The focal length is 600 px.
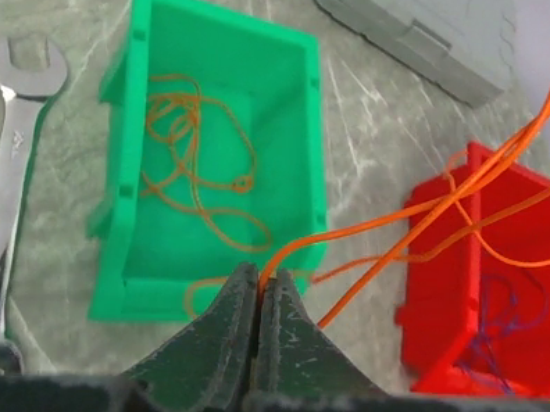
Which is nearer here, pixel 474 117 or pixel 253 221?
pixel 253 221

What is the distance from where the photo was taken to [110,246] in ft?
0.968

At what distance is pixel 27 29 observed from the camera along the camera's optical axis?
14.84 inches

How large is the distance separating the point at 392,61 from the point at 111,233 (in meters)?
0.336

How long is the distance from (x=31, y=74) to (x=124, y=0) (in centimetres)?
9.4

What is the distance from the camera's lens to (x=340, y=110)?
48.7 cm

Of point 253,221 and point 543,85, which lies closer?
point 253,221

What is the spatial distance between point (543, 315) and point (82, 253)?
34.3cm

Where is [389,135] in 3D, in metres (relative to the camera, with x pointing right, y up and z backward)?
(0.097, 0.060, -0.506)

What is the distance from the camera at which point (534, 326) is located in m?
0.463

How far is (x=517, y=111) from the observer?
0.609 metres

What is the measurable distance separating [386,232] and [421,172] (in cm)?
7.4

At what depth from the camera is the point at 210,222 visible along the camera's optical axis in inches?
15.50

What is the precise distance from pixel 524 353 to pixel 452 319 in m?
0.111

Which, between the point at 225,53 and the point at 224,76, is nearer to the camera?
the point at 225,53

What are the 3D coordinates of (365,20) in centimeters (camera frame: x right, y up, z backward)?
(7.6, 15.5, -49.7)

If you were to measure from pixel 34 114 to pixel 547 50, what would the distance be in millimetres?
522

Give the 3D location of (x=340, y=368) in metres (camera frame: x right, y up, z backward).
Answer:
(0.009, -0.023, -0.084)

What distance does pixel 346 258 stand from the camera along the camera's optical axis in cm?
44.7

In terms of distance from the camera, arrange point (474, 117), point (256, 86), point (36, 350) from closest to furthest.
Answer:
point (36, 350) → point (256, 86) → point (474, 117)

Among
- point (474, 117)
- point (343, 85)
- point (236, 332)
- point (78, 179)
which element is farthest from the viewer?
point (474, 117)

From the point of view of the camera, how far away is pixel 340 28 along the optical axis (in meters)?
0.514

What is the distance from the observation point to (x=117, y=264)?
0.987ft
